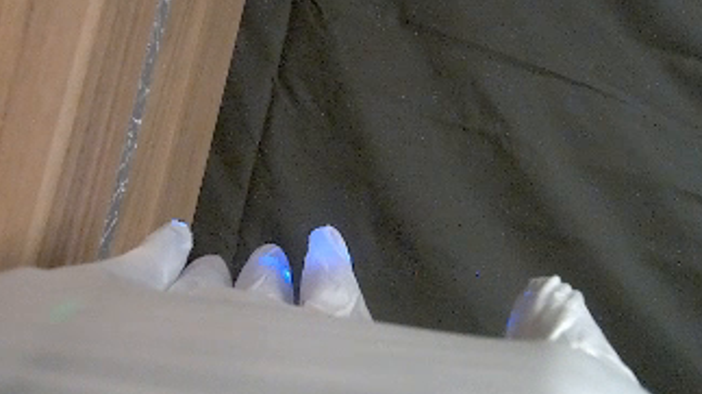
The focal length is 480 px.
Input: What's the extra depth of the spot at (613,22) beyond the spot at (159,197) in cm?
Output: 30.6 centimeters
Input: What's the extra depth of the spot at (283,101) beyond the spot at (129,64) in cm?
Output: 30.7 centimeters
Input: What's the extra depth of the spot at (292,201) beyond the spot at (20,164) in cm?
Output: 37.6 centimeters
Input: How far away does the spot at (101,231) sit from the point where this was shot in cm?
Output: 24.0 centimeters
